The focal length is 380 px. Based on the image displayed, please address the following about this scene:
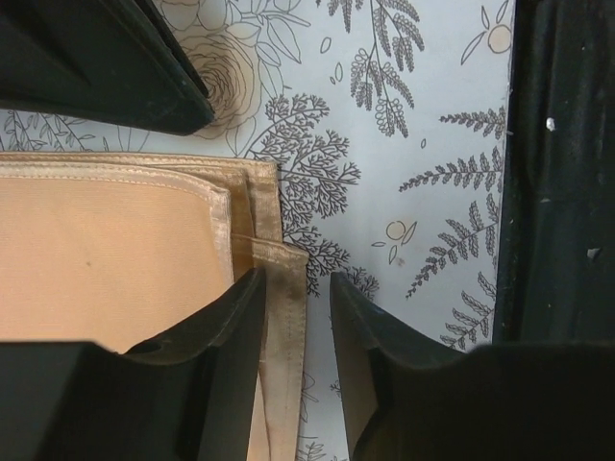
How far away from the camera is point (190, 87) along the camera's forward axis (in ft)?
0.375

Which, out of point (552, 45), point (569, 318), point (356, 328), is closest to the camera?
point (356, 328)

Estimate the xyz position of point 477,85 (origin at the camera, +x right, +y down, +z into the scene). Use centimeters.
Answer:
(6.1, -5.1, 12.9)

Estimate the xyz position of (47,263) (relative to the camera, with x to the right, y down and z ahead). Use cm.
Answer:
(-11.1, 1.3, 16.3)

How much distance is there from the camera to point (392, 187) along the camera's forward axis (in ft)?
0.463

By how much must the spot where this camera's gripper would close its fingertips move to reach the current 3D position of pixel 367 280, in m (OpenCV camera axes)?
(0.028, 0.001, 0.002)

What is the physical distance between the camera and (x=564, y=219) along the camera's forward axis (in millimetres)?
136

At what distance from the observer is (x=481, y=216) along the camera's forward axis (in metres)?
0.140

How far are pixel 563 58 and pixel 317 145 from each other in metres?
0.087

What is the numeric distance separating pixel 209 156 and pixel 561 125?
0.417 feet

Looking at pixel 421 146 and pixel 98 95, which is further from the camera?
pixel 421 146

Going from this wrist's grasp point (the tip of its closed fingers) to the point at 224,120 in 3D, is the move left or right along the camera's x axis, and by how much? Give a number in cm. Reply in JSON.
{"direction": "left", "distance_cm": 2.7}

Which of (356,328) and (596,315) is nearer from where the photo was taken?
(356,328)

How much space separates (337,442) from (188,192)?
130 millimetres

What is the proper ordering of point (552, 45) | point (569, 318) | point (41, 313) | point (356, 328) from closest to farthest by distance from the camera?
point (356, 328) → point (552, 45) → point (569, 318) → point (41, 313)

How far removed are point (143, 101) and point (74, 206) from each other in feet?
0.227

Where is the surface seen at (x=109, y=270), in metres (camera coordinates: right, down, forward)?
(-0.082, 0.016, 0.160)

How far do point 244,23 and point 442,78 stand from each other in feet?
0.238

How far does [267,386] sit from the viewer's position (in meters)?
0.163

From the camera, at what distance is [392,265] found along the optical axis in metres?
0.148

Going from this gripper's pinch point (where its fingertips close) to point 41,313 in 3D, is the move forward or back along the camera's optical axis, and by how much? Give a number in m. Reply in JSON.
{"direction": "forward", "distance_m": 0.022}

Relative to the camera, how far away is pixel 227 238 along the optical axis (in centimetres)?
14.3

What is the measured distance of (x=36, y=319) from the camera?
0.565 feet

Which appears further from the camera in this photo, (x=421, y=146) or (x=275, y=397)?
(x=275, y=397)

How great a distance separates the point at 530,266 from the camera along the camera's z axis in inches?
5.59

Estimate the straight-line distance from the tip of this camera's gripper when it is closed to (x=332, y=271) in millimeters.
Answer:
15

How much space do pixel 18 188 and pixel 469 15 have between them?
0.185 m
